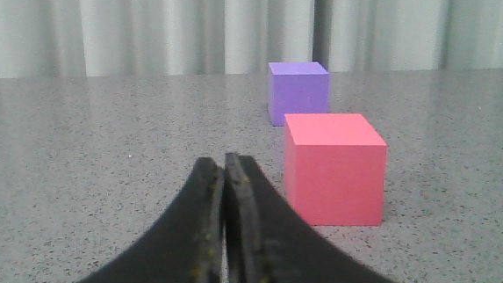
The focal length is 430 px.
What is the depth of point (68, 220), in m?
0.313
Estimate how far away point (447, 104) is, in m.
0.545
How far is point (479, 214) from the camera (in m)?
0.311
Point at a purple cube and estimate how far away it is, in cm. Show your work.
Location: (298, 84)
Endpoints: (269, 94), (327, 94)
Span in the image = 327 - 269 = 58 px
True span ≈ 6.5 cm
Depth = focal length * true span / span in the image = 430 * 6.5 / 58 = 48.2 cm
